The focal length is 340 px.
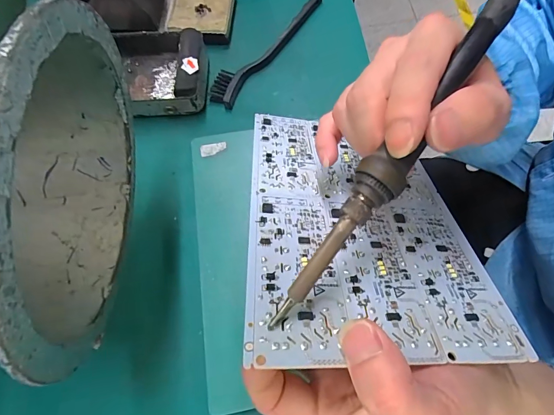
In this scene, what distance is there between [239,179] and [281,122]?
0.062m

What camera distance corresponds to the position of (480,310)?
167 millimetres

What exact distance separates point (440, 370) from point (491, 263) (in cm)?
29.4

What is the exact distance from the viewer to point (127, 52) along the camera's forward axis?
356mm

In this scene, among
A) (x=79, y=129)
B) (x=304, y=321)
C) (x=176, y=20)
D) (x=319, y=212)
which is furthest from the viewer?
(x=176, y=20)

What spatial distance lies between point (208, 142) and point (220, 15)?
144 millimetres

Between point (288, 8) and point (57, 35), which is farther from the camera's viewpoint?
point (288, 8)

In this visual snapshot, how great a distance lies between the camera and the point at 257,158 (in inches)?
9.48

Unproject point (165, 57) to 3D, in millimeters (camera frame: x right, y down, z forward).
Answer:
(-111, -154, 358)

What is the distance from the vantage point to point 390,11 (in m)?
1.228

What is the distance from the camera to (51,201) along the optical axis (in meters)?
0.242

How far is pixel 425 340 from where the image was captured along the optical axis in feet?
0.499

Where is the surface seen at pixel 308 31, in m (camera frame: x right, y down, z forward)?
(0.036, -0.193, 0.365)

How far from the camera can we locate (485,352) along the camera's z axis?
149mm

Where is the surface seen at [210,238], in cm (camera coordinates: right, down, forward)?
(-5.2, 2.5, 28.8)

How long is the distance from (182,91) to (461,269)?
25.8 centimetres

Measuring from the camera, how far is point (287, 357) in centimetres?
14.1

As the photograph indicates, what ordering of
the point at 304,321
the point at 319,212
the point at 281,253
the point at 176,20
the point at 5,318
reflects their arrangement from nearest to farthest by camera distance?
the point at 5,318 < the point at 304,321 < the point at 281,253 < the point at 319,212 < the point at 176,20

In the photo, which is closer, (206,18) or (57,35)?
(57,35)

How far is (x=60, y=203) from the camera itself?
0.245 meters

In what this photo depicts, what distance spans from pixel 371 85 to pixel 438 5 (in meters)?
1.407

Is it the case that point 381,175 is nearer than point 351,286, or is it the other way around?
point 381,175

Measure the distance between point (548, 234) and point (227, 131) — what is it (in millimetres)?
307
